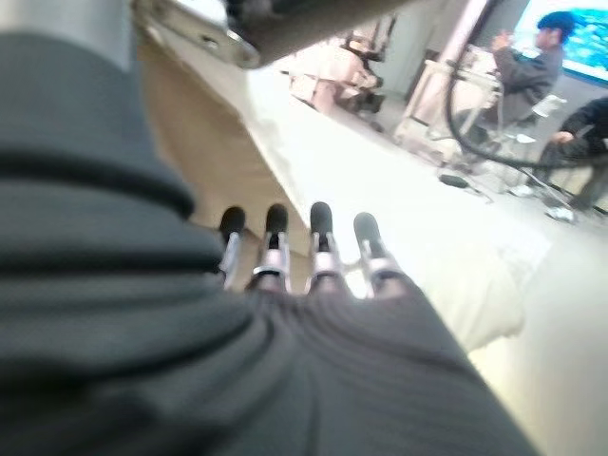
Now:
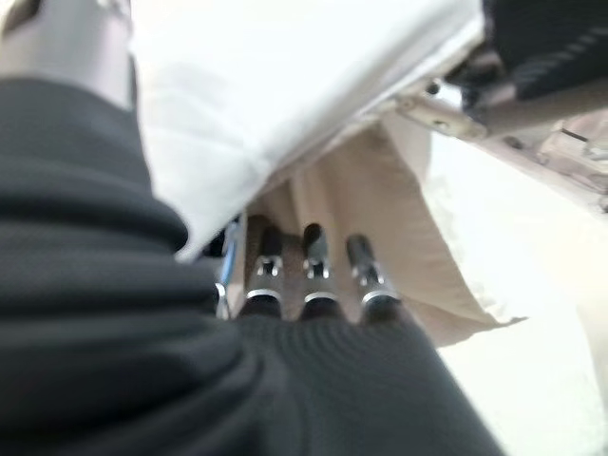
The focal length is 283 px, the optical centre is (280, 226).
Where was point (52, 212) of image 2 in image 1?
on the gripper
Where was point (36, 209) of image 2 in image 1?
on the gripper
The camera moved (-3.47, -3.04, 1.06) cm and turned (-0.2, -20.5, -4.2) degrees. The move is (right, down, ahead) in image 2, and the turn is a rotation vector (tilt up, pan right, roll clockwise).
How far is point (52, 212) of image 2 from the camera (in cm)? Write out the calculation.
Match in image 1: it moves with the camera, so can't triangulate
Depth ~ 4.8 cm
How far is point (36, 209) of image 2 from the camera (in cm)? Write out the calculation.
Match in image 1: it moves with the camera, so can't triangulate
Depth ~ 4.7 cm
